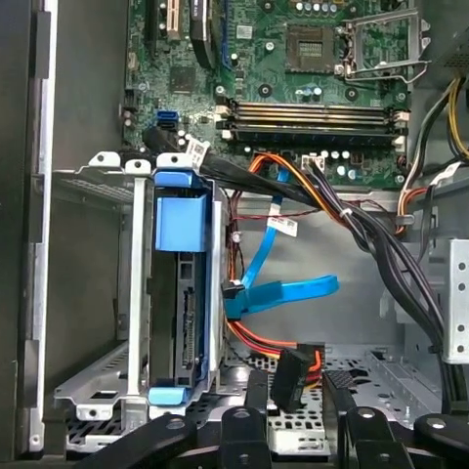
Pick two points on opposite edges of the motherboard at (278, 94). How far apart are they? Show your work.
True size ≈ 24.1 cm
Opposite edges: (125, 94), (407, 94)
Size in pixels = 407 - 125 = 282 px
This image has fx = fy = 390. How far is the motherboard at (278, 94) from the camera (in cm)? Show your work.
Distance from the camera = focal length · true size / size in pixels = 390 · 24.1 / 282 = 33.3 cm
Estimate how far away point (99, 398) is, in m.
0.194
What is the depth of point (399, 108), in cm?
32.8
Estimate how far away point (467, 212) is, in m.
0.237
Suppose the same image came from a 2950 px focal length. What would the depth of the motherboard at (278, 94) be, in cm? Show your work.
Distance from the camera = focal length · true size / size in pixels = 2950 · 24.1 / 282 = 252.1 cm
